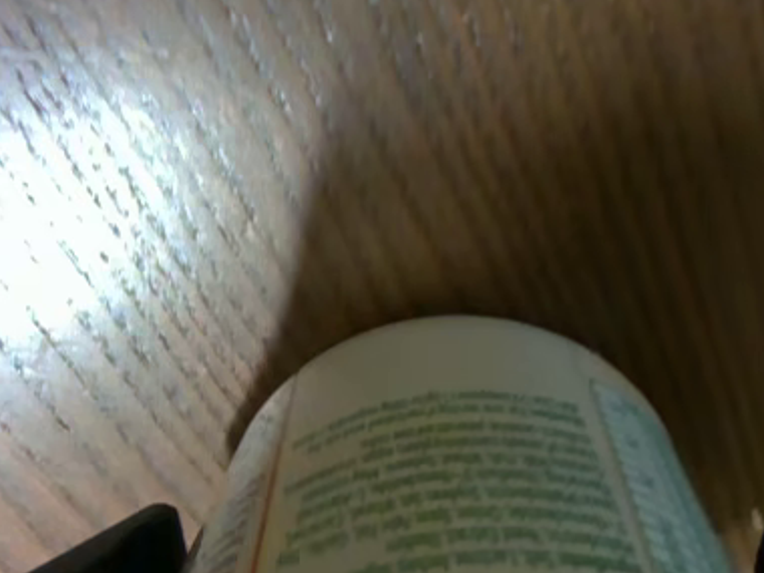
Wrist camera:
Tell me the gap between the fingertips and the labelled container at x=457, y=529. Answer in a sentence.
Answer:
From the fingertips, the distance to the labelled container at x=457, y=529 comes to 3.7 centimeters.
